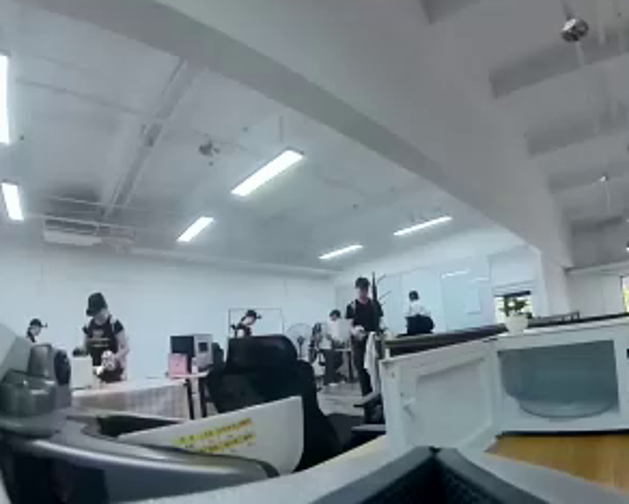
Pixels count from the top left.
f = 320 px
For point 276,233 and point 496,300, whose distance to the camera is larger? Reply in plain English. Point 276,233 is more distant.
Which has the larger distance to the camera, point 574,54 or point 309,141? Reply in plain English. The farther one is point 309,141.
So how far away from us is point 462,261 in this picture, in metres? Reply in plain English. Estimated at 5.25 m.
